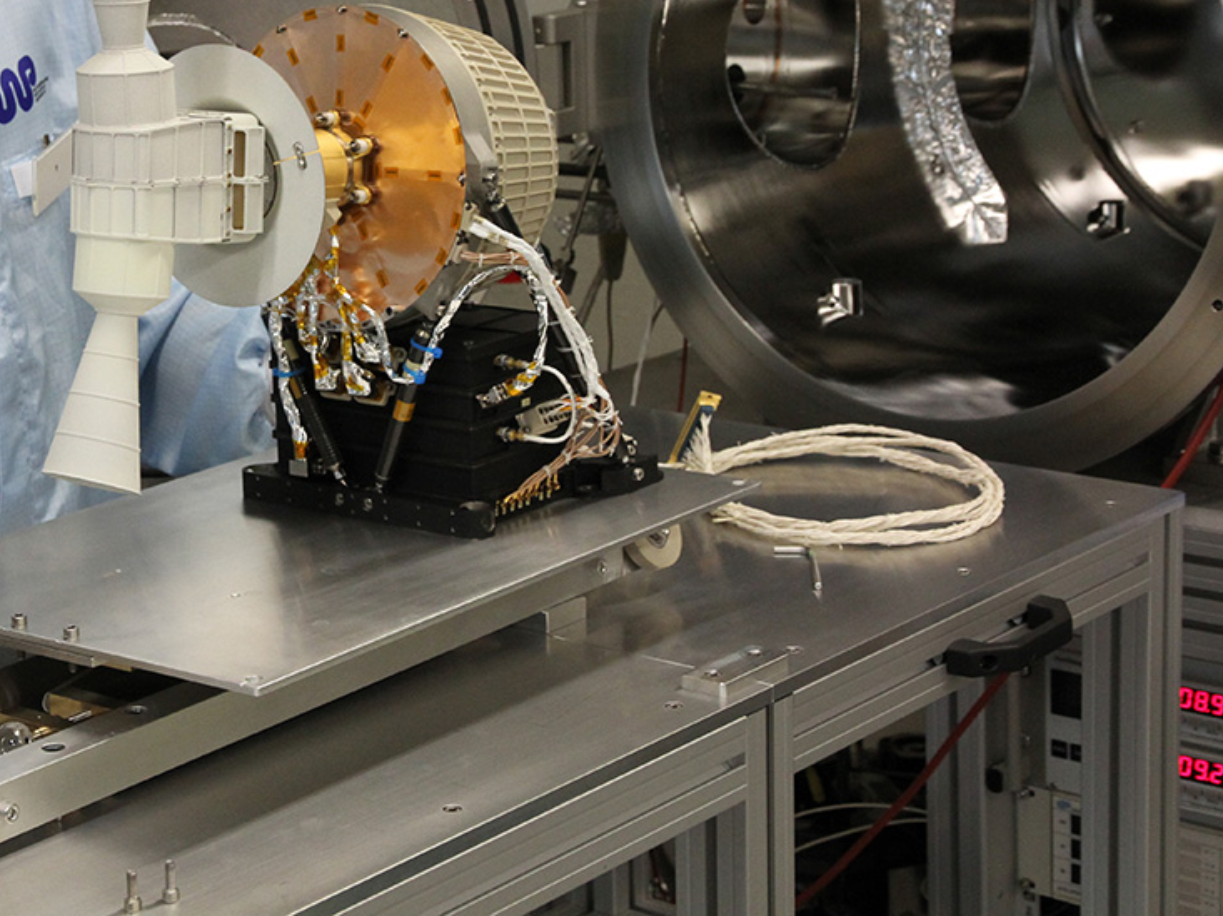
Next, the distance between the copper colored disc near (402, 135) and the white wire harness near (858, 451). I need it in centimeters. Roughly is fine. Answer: 70 centimeters
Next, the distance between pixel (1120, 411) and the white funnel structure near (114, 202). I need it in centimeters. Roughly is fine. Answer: 105 centimeters
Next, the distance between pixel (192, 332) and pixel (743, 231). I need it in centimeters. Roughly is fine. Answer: 71 centimeters
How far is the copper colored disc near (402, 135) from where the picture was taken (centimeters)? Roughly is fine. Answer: 226 centimeters
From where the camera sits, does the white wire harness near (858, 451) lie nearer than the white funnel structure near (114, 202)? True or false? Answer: false
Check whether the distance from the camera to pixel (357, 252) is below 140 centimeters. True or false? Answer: false
